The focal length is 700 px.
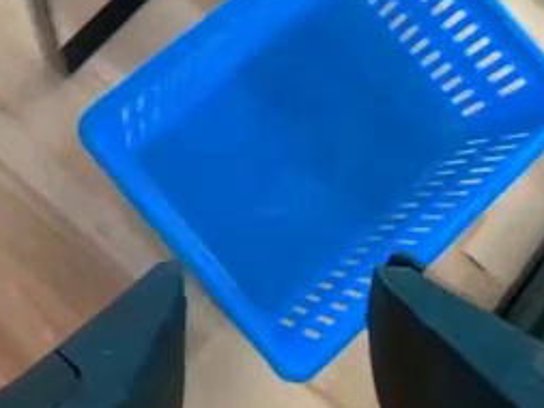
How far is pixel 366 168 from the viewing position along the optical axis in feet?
1.021

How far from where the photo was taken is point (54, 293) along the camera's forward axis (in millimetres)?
278

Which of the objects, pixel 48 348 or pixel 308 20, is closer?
pixel 48 348

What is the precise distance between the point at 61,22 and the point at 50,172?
0.065 meters

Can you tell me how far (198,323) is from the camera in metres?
0.293

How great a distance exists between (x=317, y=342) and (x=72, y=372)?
18.0cm

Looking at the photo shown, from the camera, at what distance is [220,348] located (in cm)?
29.4

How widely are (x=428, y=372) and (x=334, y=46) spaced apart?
0.806 feet

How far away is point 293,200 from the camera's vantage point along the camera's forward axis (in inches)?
11.92

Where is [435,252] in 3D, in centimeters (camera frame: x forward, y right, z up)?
(25.3, 5.7, -1.7)

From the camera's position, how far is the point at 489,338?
0.266 feet

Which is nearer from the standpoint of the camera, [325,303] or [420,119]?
[325,303]

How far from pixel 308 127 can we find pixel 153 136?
0.225 ft

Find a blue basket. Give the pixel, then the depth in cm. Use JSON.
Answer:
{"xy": [332, 190], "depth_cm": 30.7}

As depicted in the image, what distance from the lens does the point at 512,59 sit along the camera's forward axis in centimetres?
27.8

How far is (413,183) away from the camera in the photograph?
313 mm

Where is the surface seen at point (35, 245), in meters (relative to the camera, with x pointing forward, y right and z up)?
(0.277, -0.096, -0.017)

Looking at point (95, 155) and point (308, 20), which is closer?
point (95, 155)
